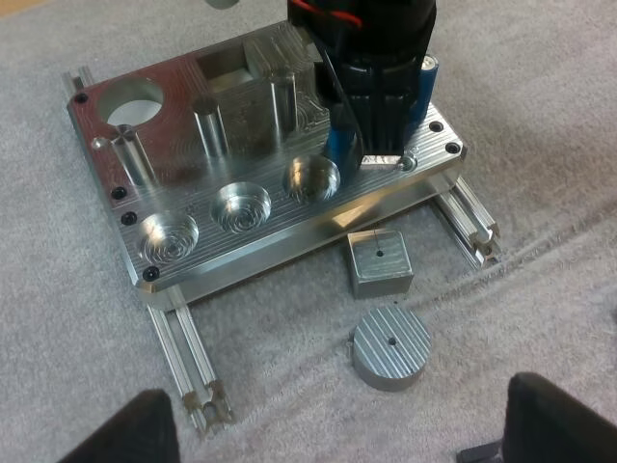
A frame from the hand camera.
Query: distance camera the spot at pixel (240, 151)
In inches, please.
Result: It's roughly 16.4 inches from the lens.
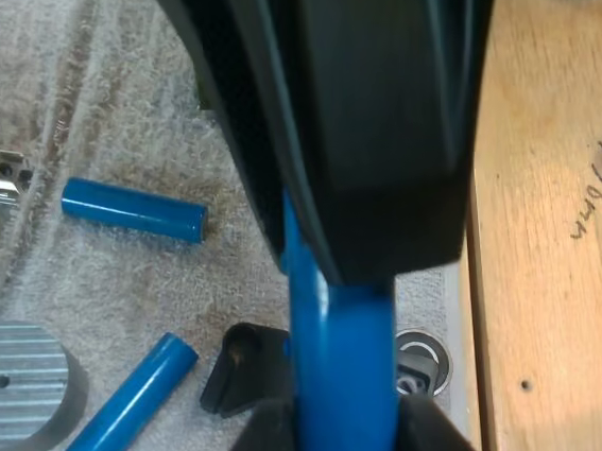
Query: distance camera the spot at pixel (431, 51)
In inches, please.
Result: It's roughly 2.6 inches from the lens.
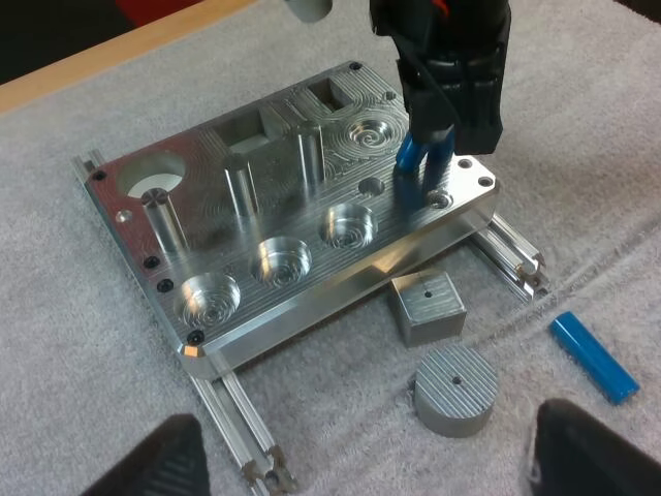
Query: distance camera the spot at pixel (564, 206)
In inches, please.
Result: It's roughly 19.7 inches from the lens.
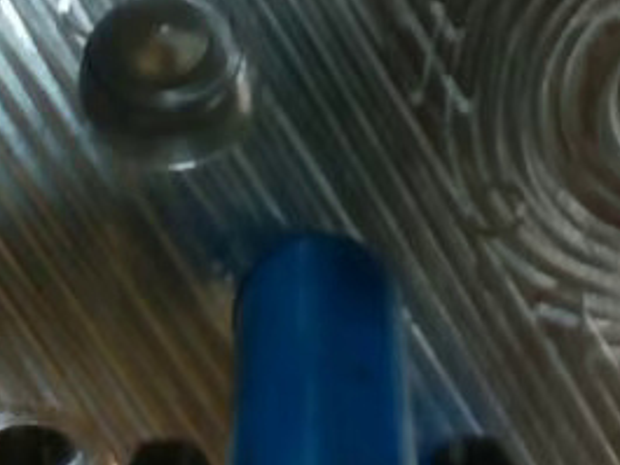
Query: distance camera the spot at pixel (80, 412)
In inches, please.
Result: It's roughly 6.1 inches from the lens.
